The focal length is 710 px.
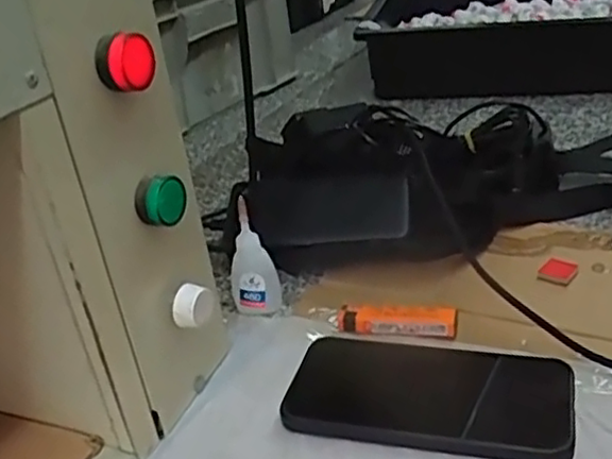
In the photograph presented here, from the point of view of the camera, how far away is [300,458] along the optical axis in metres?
0.39

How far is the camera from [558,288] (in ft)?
1.67

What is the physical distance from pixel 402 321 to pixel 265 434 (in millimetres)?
124

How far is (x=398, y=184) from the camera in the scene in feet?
1.90

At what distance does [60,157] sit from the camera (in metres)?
0.33

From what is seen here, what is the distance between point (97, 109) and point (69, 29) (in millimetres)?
41

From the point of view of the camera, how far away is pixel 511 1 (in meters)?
1.05

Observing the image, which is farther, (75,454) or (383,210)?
(383,210)

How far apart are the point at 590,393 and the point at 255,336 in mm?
230

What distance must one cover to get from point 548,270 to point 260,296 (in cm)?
21.6

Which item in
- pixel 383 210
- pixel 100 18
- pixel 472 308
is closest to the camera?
pixel 100 18

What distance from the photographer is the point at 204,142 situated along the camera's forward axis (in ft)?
2.83

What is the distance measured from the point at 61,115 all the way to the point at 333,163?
0.994 feet

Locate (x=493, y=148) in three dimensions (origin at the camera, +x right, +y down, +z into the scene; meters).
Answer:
(0.164, -0.071, 0.610)

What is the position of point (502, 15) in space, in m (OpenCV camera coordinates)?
(0.294, -0.321, 1.048)

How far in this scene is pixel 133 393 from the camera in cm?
40.3

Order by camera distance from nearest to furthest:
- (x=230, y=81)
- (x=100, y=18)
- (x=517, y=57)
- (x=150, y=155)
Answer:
1. (x=100, y=18)
2. (x=150, y=155)
3. (x=517, y=57)
4. (x=230, y=81)

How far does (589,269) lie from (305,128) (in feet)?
0.91

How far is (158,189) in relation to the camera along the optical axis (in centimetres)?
38.4

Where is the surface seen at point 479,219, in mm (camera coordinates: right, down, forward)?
(143, -8, 574)

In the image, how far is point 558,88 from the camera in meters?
0.85

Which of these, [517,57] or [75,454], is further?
[517,57]
